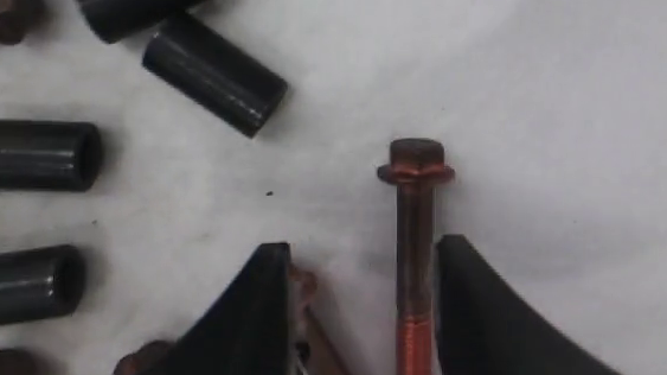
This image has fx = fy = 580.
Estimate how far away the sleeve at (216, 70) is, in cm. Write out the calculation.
True size ≈ 1.7 cm
Edge pixels: (196, 101), (234, 43)
Size in pixels = √((234 - 196)² + (101 - 43)²) = 69 px
Distance = focal length · true size / size in pixels = 580 · 1.7 / 69 = 14.3 cm
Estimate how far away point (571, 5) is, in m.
0.151
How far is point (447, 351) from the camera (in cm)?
9.2
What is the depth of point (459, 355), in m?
0.084
